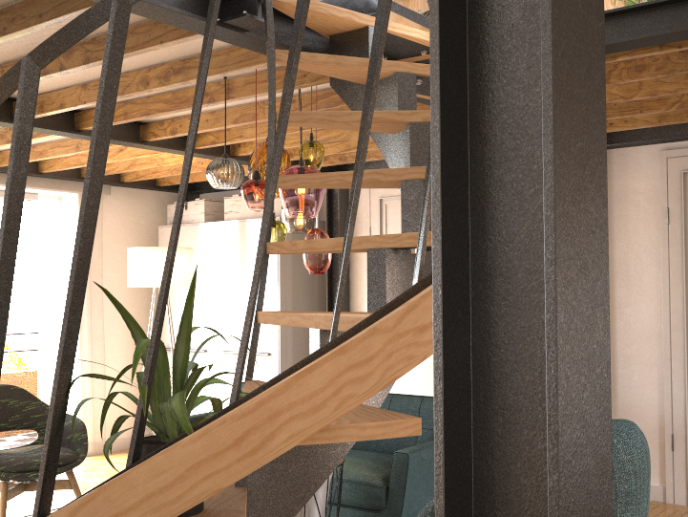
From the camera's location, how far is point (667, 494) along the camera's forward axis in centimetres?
537

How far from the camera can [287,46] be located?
3.33 m

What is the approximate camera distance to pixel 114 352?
767 cm

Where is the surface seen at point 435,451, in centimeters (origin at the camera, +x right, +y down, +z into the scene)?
(9, 20, 86)

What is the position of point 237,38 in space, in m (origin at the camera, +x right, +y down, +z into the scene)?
(-0.40, -0.82, 3.21)

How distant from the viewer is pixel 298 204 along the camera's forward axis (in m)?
4.04

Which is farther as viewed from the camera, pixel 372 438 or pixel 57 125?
pixel 57 125

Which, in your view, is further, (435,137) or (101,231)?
(101,231)

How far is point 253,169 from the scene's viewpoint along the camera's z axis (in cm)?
427

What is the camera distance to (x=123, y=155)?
6332 mm

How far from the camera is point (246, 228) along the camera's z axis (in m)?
7.10

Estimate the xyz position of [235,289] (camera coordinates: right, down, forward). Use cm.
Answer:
(-91, 26, 717)

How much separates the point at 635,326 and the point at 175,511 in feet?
14.5

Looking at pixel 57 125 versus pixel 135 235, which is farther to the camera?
pixel 135 235

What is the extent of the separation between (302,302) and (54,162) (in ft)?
7.40

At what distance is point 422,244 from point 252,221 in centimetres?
515

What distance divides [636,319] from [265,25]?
11.9 feet

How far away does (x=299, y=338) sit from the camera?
23.0 ft

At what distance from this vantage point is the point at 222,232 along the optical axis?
7.28 m

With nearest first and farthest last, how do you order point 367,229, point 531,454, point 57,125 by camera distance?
point 531,454
point 57,125
point 367,229

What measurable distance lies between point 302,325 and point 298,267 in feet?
15.0

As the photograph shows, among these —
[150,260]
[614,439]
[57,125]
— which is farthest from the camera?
[150,260]

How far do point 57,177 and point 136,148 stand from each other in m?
1.22
